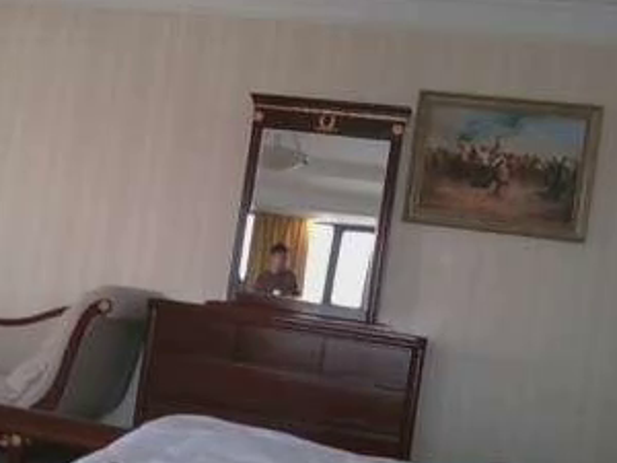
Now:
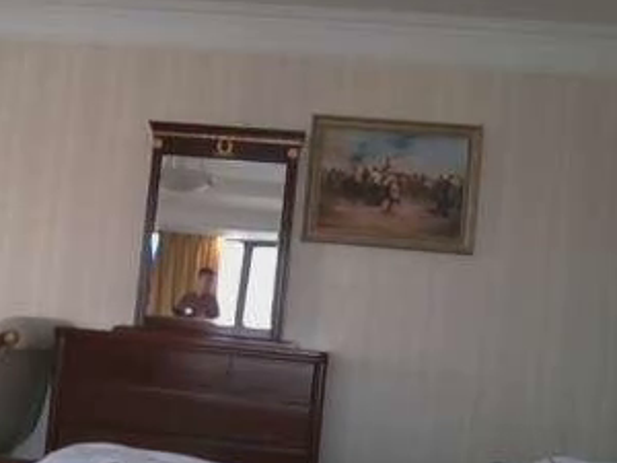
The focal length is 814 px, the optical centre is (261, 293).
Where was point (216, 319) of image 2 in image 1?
[309, 300]
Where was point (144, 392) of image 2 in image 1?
[236, 368]
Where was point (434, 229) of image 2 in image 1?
[545, 214]
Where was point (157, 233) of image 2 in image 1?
[253, 208]
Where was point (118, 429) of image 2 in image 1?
[207, 403]
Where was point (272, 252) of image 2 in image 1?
[364, 235]
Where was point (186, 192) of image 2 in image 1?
[278, 170]
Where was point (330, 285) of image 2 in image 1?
[429, 268]
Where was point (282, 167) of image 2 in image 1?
[386, 144]
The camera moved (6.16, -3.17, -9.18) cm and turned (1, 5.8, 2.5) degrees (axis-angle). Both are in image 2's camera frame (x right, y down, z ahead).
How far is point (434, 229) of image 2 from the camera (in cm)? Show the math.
Same point in image 1: (545, 214)
Lens distortion: small
With the camera's turn undone = (545, 214) rotated by (-1, -5.8, -2.5) degrees = (452, 220)
Shift in x = 452 - 434 = 18 px
Pixels from centre = 452 - 261 = 191 px
Depth = (focal length * move right - pixels from centre * move ahead) / shift = (814 * 6.16 - 191 * (-9.18)) / 18 = (5014.24 - (-1753.38)) / 18 = 6767.62 / 18 = 376.0 cm
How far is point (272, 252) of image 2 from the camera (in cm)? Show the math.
Same point in image 1: (364, 235)
Lens distortion: small
With the camera's turn undone = (364, 235) rotated by (-1, -5.8, -2.5) degrees = (279, 247)
Shift in x = 279 - 272 = 7 px, too small to triangulate
Depth ≈ 376.0 cm
